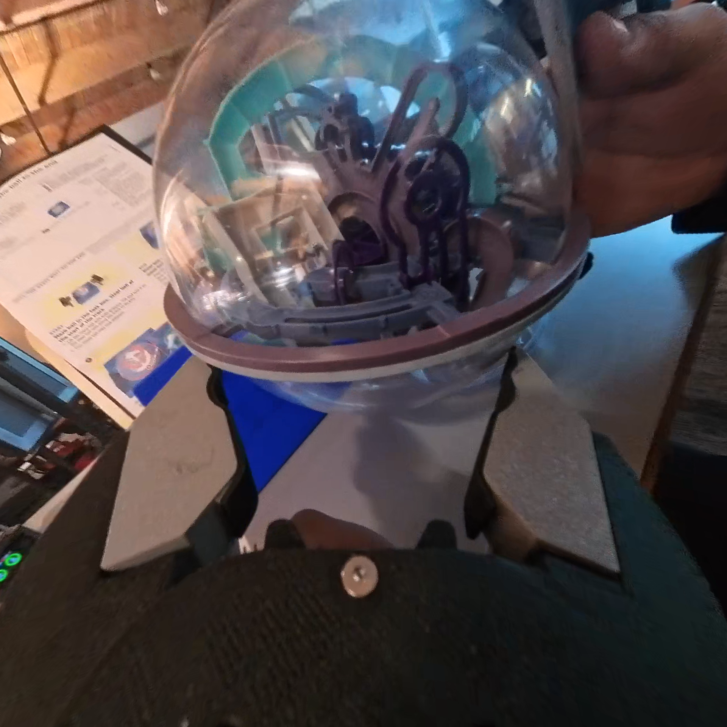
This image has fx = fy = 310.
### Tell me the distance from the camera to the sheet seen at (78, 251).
42.2 cm

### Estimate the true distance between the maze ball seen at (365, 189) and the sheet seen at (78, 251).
53.4 cm

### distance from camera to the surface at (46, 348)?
38.6 cm

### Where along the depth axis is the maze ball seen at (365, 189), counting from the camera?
7.9 cm

